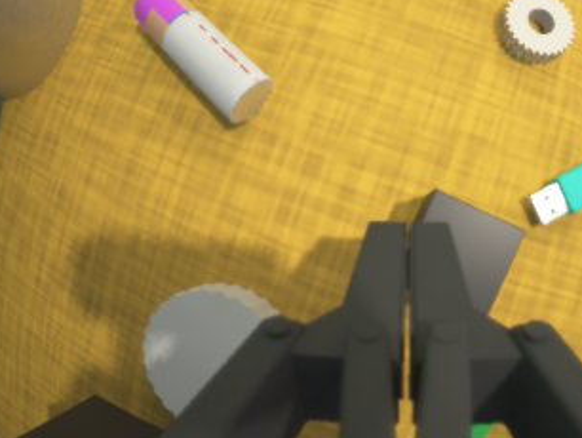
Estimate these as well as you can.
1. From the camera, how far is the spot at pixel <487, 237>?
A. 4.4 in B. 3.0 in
A.
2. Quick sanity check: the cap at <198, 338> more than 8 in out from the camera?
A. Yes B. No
B.
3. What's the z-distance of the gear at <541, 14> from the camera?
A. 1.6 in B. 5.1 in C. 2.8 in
B.
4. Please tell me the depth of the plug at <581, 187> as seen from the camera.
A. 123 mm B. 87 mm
A.
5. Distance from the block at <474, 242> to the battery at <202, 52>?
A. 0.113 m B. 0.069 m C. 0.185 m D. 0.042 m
A.
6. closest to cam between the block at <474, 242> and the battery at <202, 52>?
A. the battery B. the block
B.
